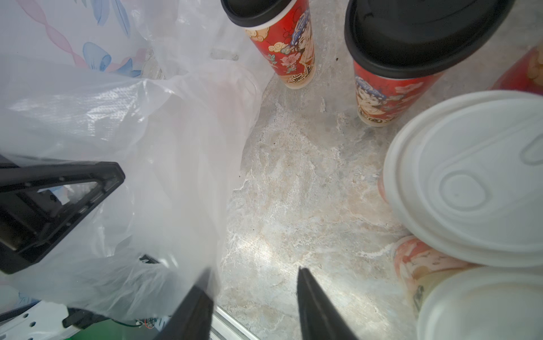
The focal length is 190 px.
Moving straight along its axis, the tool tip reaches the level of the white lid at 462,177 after 27mm.
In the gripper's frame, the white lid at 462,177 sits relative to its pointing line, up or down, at 39mm up.
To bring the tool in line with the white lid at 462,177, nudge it right.
